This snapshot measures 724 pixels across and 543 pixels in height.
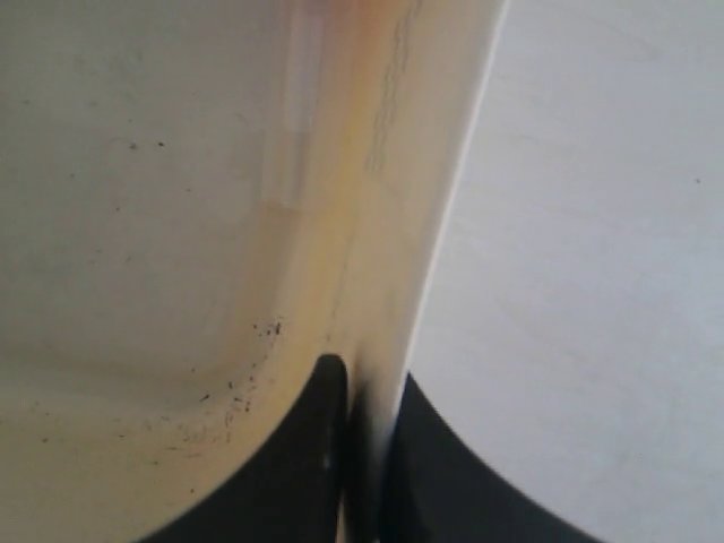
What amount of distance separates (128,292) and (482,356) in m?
0.14

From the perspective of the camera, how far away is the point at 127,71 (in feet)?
0.64

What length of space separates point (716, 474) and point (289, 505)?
0.27 m

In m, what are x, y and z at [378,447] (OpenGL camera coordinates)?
(0.003, -0.035, -0.098)

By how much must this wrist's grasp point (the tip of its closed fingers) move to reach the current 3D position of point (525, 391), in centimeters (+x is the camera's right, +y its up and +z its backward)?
(6.8, -2.8, -11.8)

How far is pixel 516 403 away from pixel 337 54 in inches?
6.27

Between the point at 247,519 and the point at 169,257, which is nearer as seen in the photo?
the point at 247,519

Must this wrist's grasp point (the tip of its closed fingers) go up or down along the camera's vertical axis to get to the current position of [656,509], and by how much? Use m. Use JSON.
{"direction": "down", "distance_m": 0.088}

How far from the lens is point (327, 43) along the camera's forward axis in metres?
0.20

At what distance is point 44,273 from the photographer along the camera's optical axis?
20.1 centimetres

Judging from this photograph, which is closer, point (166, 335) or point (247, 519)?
point (247, 519)

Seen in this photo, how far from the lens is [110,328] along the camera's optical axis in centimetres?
20.4

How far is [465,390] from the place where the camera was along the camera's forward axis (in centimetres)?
23.5

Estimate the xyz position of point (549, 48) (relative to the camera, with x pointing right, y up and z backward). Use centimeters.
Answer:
(7.3, 7.7, -21.8)

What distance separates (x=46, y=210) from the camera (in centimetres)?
19.9

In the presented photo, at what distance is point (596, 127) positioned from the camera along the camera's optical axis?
0.22 m

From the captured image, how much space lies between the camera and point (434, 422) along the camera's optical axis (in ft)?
0.29

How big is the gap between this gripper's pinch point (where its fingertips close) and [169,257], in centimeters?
11.4

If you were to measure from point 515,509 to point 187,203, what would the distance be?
16.5cm

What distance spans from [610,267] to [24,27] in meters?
0.24

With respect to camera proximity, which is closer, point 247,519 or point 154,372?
point 247,519

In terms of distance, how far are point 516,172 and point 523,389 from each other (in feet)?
0.30

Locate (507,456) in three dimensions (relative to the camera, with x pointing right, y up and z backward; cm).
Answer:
(6.3, -9.1, -24.1)

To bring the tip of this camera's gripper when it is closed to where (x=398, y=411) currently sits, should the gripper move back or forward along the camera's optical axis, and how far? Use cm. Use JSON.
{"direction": "back", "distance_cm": 2.6}

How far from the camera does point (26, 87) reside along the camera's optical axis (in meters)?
0.19
